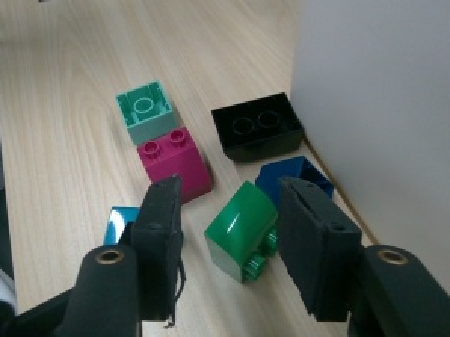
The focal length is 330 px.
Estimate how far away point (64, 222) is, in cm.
20.4
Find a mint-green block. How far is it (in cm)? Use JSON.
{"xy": [147, 111], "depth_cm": 21.3}
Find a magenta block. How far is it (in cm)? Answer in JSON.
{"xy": [175, 160], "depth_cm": 18.5}
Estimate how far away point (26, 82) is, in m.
0.273
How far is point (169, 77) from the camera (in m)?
0.255
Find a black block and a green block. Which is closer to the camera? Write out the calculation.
Black block: at (257, 127), depth ~ 19.9 cm
Green block: at (242, 230), depth ~ 14.3 cm
Comparison: 14.3 < 19.9
Closer to the camera: green block
